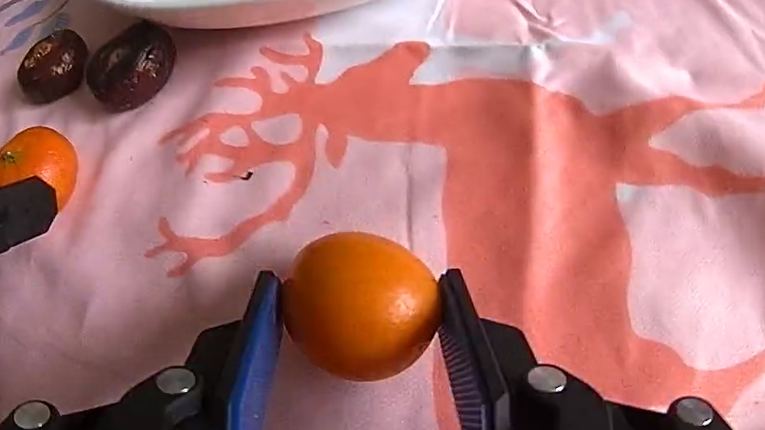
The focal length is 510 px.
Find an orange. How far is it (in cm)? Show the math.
Location: (359, 301)
Endpoints: (291, 271), (430, 341)
Span in the image = sqrt((430 - 291)^2 + (341 - 271)^2) = 156 px
True span: about 3.5 cm
Depth = focal length * true span / span in the image = 510 * 3.5 / 156 = 11.4 cm
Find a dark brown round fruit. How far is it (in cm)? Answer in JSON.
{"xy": [52, 63], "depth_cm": 20.5}
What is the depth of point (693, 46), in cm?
16.4
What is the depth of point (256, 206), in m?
0.161
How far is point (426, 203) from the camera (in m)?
0.151
